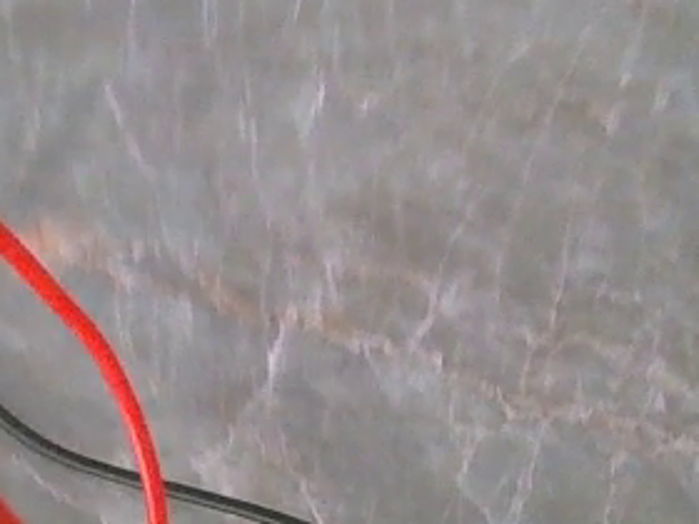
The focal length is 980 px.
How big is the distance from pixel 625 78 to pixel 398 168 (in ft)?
0.251

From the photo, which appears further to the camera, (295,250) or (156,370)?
(295,250)

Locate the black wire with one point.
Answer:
(33, 440)

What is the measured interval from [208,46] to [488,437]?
11.8 cm

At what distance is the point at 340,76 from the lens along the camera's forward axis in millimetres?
253

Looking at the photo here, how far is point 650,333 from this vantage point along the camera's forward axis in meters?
0.270

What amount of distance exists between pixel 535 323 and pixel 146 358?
101mm

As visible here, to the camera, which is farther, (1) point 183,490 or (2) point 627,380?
(2) point 627,380

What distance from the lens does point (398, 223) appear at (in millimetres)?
249

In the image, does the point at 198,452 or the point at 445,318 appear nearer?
the point at 198,452

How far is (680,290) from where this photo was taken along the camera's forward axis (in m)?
0.277

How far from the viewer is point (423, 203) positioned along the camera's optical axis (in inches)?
9.98

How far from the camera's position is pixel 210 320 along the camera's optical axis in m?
0.225

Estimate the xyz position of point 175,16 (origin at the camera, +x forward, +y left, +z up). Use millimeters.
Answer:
(240, 43, 61)

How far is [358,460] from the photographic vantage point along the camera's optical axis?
9.08 inches

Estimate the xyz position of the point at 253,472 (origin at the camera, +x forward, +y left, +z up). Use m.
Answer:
(0.220, 0.022, -0.048)

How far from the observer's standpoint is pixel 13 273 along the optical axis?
210 millimetres

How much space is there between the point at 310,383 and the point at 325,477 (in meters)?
0.022
